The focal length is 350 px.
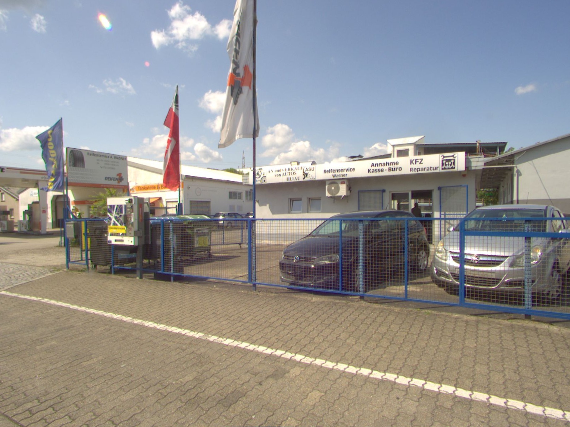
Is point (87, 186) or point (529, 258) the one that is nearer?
point (529, 258)

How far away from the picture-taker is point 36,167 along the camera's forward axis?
86.5 feet

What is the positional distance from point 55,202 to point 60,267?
37.6 m

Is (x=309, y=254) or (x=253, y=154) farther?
(x=253, y=154)

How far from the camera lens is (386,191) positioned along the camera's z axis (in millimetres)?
14385

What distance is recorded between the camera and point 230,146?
248 inches

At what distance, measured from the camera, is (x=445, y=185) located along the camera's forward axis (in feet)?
44.0

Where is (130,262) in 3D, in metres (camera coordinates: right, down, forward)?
(-4.26, 1.29, 9.38)

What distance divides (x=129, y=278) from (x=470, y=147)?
78.7 m

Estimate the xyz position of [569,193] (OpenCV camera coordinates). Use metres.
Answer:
(21.16, -1.45, 27.28)

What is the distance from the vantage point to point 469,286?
4849mm

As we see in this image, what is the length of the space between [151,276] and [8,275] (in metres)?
3.48

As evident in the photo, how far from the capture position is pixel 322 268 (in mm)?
5804

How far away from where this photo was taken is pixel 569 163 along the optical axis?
2727cm

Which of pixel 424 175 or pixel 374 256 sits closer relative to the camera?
pixel 374 256

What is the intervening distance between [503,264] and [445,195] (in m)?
8.79

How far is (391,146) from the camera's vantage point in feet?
253

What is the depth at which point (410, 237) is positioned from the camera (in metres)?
5.04

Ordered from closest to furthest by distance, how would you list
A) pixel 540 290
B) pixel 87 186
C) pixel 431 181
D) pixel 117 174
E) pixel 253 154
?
pixel 540 290, pixel 253 154, pixel 87 186, pixel 117 174, pixel 431 181

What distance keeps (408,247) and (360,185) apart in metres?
10.1

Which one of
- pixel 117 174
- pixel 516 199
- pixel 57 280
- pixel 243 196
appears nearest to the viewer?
pixel 57 280

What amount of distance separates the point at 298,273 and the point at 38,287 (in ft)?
17.4

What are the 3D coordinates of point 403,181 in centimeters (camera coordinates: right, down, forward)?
(466, -122, 1407)
